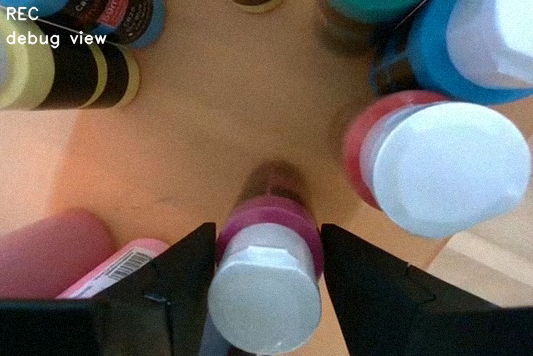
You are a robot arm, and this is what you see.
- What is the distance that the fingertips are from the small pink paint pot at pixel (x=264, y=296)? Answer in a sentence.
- From the fingertips, the distance to the small pink paint pot at pixel (x=264, y=296) comes to 3.8 centimeters.
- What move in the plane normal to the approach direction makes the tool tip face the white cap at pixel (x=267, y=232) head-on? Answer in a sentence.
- In the plane perpendicular to the gripper's axis, the tool must move to align with the white cap at pixel (x=267, y=232) by 0.2 centimeters left and 1.4 centimeters up.
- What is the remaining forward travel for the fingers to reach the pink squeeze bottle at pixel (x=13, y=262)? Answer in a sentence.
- Along where the gripper points, the separation between its tips and the pink squeeze bottle at pixel (x=13, y=262) is 2.2 centimeters.
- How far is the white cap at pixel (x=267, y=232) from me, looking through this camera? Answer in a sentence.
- Looking through the camera, the white cap at pixel (x=267, y=232) is about 8.3 centimeters away.
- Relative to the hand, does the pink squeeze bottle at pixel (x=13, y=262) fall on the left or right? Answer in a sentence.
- Relative to the end effector, the pink squeeze bottle at pixel (x=13, y=262) falls on the left.
